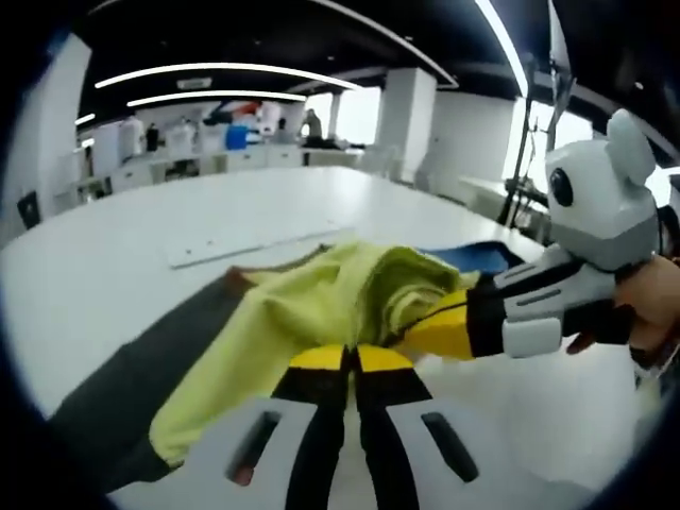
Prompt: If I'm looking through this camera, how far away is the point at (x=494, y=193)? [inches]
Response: roughly 63.1 inches

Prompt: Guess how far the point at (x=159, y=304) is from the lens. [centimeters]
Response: roughly 15.2 centimeters

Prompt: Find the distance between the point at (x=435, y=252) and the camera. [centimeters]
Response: roughly 32.2 centimeters

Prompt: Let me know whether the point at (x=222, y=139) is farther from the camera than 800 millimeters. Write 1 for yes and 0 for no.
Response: 1

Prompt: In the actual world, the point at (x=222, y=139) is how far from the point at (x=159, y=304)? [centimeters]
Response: roughly 213.4 centimeters

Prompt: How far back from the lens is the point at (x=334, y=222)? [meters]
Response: roughly 0.378 meters

